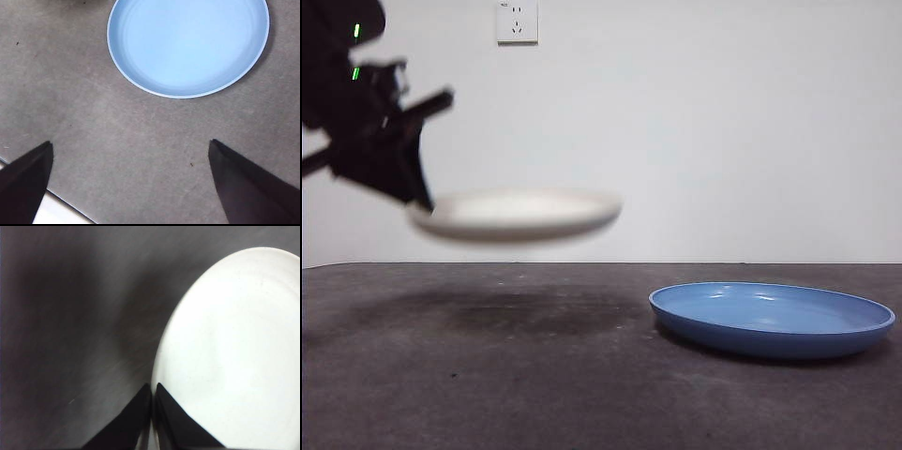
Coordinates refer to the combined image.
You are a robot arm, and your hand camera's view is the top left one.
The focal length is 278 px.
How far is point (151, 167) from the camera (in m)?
0.326
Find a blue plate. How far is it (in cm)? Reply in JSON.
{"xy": [188, 25], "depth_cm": 37.1}
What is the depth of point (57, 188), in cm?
34.4
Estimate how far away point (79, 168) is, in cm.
34.6
